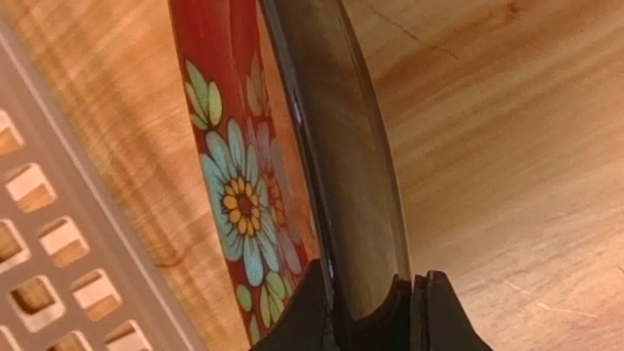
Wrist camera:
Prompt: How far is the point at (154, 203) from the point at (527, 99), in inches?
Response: 5.4 inches.

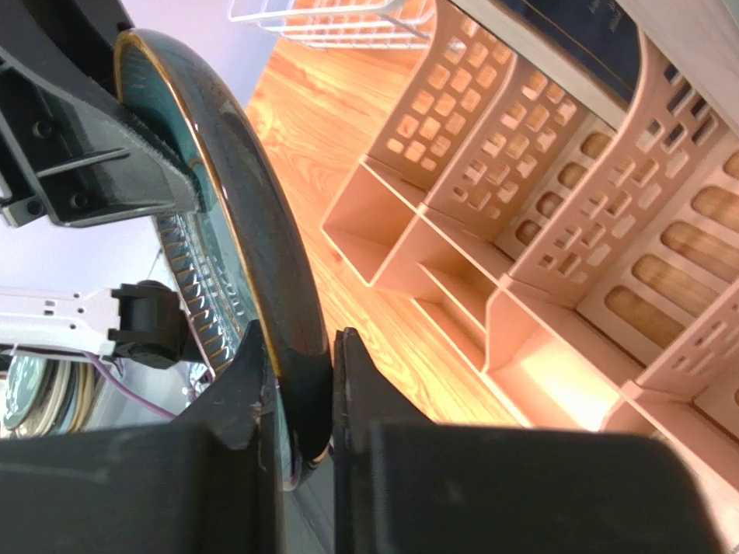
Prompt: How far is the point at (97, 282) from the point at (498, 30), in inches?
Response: 31.4 inches.

